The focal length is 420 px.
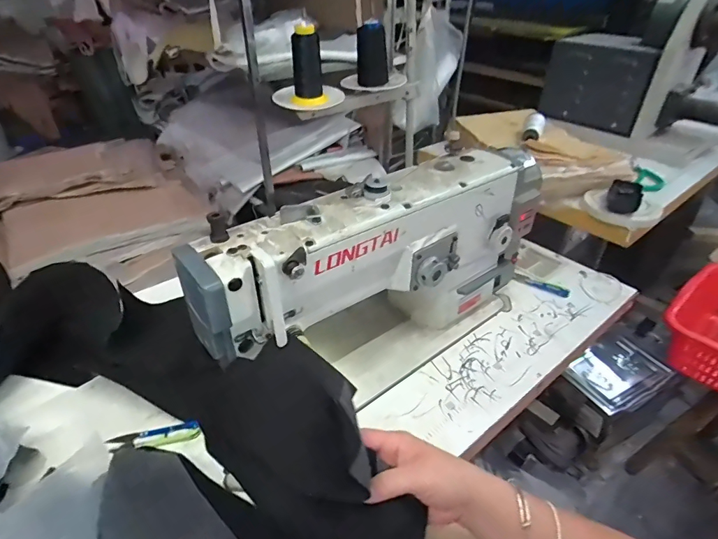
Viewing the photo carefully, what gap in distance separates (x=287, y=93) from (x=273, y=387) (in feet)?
1.715

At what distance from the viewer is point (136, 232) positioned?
1475 mm

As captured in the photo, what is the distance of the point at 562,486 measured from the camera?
3.560 ft

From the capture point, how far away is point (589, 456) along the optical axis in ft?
3.792

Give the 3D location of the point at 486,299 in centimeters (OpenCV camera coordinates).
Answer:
(20.3, 4.8, 67.3)

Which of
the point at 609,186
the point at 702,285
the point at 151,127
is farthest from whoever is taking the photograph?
the point at 151,127

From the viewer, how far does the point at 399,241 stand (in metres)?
0.486

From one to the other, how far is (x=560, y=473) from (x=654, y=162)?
2.602 ft

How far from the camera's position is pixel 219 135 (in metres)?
1.750

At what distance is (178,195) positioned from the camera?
1754mm

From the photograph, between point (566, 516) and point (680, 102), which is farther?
point (680, 102)

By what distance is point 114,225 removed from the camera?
160.9 cm

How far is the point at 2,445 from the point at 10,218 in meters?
1.471

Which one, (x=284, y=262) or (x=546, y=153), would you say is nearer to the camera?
(x=284, y=262)

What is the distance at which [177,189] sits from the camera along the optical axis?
177.9 centimetres

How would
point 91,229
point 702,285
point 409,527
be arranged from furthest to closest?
point 91,229 > point 702,285 > point 409,527

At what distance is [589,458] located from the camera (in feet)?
3.783

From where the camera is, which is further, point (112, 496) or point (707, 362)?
point (707, 362)

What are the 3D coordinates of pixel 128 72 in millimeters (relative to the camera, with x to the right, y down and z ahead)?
(-1121, -959, 2051)

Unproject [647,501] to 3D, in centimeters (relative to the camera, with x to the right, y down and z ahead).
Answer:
(73.6, 59.2, 107.6)

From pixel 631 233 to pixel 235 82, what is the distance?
180.7 centimetres

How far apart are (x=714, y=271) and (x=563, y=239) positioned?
309mm

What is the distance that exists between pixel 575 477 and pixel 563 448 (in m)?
0.075
